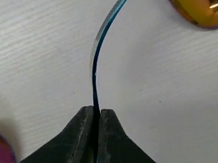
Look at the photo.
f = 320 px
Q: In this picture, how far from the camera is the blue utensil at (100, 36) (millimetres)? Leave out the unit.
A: 209
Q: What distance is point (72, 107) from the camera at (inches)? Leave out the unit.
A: 8.3
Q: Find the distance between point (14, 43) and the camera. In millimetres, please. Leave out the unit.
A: 210
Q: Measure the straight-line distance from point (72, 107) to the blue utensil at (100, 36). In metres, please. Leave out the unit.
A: 0.050
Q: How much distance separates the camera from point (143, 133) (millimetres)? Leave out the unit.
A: 212
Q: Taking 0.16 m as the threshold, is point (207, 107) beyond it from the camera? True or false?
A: True
